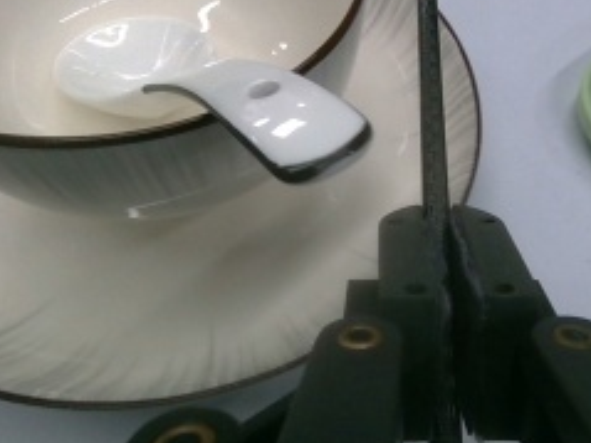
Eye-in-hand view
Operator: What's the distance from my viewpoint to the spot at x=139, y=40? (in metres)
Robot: 0.169
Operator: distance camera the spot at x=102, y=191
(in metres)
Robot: 0.115
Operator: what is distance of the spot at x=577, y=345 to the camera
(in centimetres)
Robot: 6.2
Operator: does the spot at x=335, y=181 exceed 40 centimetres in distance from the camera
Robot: no
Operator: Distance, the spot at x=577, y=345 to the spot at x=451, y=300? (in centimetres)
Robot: 2.5
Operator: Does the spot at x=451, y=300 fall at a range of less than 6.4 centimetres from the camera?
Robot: no
